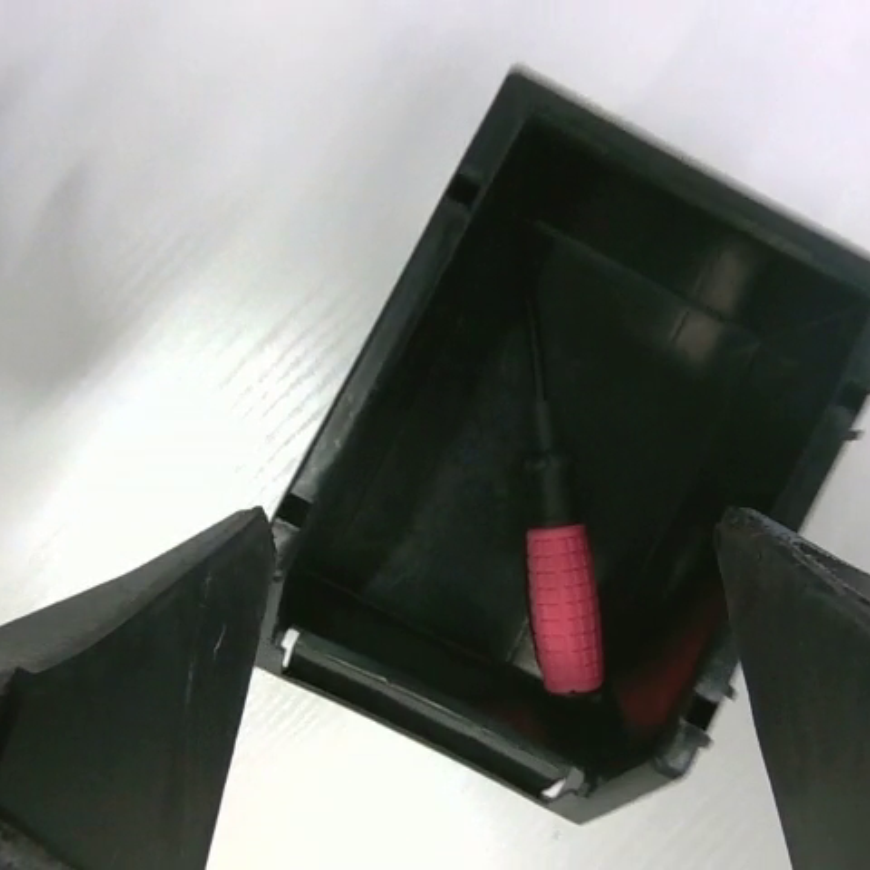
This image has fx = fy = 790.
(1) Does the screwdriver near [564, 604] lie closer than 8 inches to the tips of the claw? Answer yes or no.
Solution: Yes.
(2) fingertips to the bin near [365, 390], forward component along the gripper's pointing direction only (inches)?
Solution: ~1.9 inches.
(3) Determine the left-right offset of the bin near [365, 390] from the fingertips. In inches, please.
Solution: 1.3 inches to the left.
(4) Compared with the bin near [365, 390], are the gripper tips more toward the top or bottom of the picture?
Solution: Bottom.
